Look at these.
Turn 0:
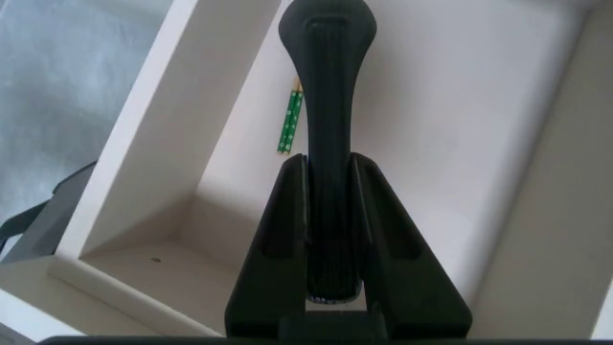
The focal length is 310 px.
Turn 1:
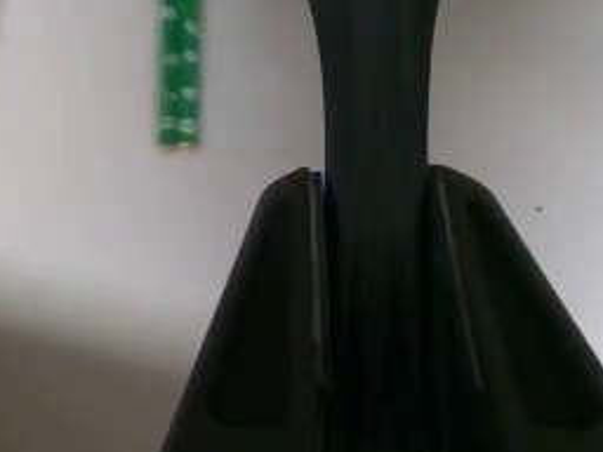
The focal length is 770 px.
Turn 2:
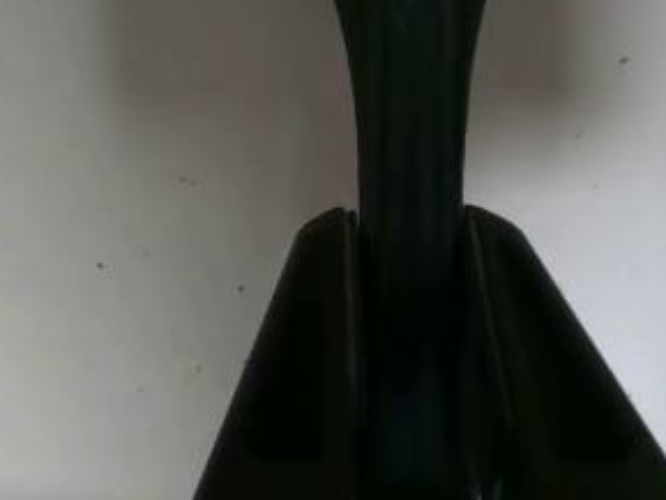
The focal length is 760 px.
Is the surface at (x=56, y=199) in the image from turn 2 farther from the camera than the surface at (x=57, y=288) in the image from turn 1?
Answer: Nope
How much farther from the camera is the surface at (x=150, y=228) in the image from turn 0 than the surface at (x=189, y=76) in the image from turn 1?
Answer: 4.2cm
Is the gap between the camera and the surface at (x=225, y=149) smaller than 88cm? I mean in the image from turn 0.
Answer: Yep
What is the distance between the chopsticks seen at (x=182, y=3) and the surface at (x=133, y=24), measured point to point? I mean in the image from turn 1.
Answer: 2.1cm
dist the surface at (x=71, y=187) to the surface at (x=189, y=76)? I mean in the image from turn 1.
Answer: 6.3cm
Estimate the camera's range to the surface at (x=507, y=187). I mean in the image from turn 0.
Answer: 32.8cm
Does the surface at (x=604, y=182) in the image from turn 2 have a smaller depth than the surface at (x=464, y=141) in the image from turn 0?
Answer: Yep
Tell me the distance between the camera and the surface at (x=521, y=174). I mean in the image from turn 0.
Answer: 32.5cm
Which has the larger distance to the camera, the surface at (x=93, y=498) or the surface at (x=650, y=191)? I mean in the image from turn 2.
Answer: The surface at (x=93, y=498)
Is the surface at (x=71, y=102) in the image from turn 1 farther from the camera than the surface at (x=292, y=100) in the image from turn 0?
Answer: Nope
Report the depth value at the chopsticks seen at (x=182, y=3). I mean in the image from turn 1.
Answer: 26.9cm
